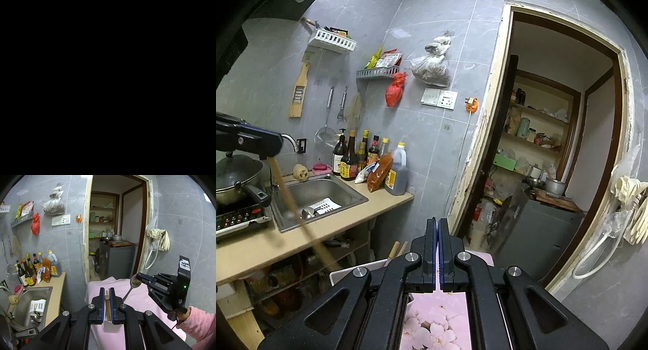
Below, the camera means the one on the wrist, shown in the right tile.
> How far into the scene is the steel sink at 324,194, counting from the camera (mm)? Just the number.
773
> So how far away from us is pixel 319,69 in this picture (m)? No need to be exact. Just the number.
0.57
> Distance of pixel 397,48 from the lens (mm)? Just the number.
750
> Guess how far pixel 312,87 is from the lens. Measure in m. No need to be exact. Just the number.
0.59
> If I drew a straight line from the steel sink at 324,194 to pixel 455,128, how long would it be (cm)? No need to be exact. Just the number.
76
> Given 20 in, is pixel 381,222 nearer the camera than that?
No
